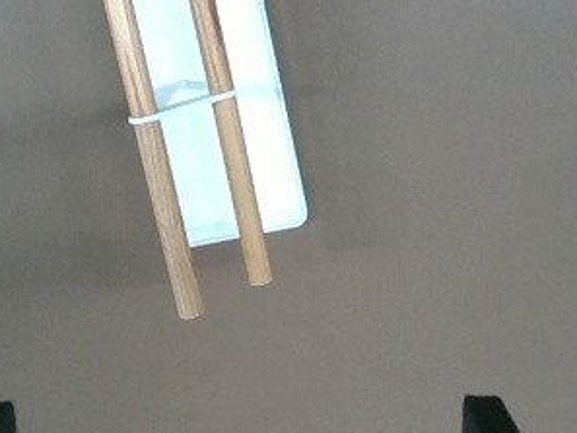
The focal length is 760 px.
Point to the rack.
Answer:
[193, 98]

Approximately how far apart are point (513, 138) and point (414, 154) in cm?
7.2

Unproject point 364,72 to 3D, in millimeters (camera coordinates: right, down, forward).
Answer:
(54, -102, 526)

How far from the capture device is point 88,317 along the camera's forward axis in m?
0.58

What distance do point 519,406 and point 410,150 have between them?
225 mm

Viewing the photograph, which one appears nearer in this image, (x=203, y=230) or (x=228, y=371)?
(x=203, y=230)

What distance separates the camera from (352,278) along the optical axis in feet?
1.88

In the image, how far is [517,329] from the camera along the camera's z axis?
1.921 feet

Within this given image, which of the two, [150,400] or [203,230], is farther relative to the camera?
[150,400]

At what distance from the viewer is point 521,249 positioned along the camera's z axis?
1.858ft

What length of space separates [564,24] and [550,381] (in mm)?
275

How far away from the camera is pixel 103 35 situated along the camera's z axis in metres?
0.52

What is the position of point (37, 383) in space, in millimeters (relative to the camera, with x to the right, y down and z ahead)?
(-194, 127, 600)

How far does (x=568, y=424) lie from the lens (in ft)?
2.00

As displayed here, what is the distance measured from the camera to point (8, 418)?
0.15 metres

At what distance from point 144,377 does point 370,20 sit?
32.0cm

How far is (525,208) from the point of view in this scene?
1.826 feet
